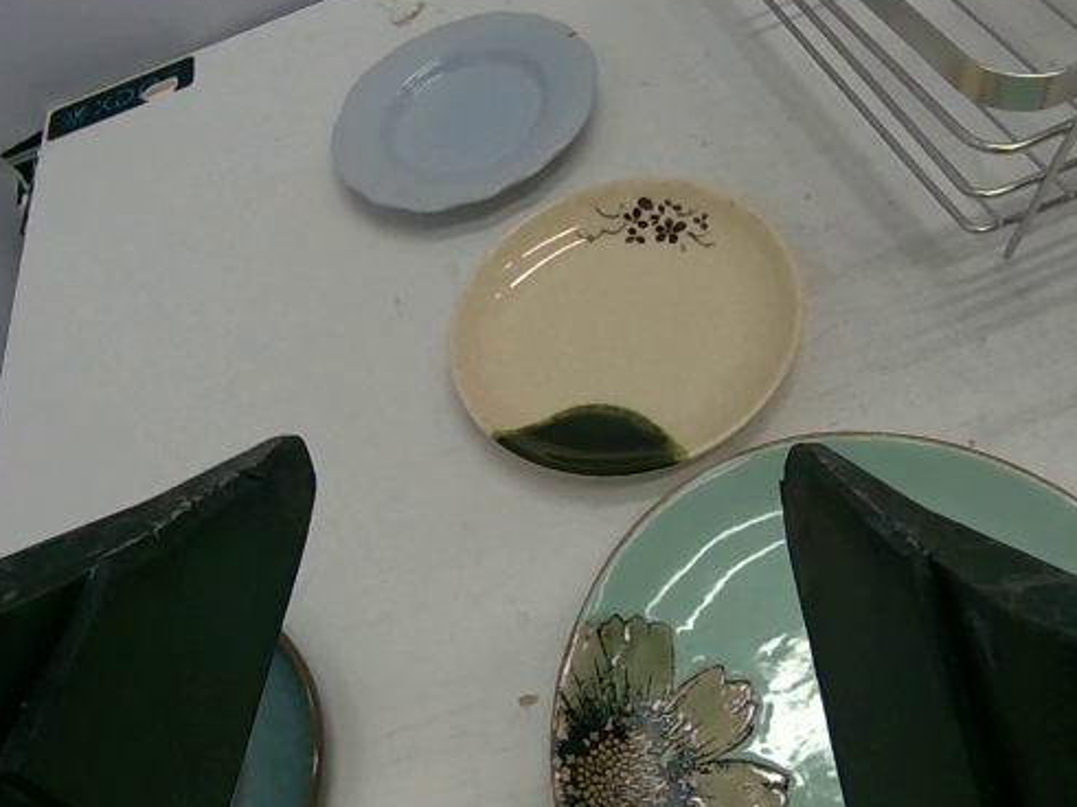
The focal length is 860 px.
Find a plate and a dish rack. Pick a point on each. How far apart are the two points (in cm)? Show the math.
Plate: at (626, 327), depth ≈ 37.5 cm
Dish rack: at (1045, 9), depth ≈ 42.1 cm
Difference across the image ≈ 26.3 cm
Depth difference = 42.1 − 37.5 = 4.6 cm
Straight-line distance = √(difference across the image² + depth difference²) = √(26.3² + 4.6²) = 26.7 cm
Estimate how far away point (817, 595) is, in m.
0.13
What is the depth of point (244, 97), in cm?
54.8
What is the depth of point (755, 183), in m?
0.41
